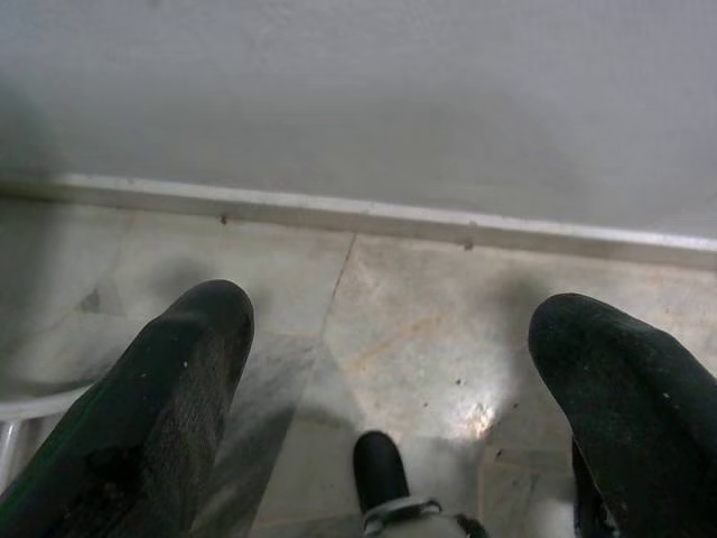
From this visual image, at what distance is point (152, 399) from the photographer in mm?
60

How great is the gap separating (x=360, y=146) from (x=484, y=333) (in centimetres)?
35.3

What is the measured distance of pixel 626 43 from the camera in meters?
0.300

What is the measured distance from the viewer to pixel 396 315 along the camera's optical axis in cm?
68.9

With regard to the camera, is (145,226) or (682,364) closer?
(682,364)

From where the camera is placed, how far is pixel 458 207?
0.607m

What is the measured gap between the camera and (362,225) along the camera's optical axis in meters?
0.690

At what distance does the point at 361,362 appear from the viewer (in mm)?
676

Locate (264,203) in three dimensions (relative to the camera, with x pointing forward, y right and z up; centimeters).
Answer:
(65.4, -14.0, 9.7)

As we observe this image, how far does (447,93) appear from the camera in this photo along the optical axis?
0.374 m

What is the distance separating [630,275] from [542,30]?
51.3cm

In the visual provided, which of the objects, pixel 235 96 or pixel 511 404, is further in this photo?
pixel 511 404

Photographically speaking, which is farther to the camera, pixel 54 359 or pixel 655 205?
pixel 54 359

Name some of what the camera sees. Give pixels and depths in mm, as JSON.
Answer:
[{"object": "tiled floor", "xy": [426, 336], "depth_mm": 681}]

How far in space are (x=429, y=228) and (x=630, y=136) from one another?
30.6 cm

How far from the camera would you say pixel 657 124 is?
15.02 inches

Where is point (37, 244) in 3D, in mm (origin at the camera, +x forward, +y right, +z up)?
(776, -557, 45)

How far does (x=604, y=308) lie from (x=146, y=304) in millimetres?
744
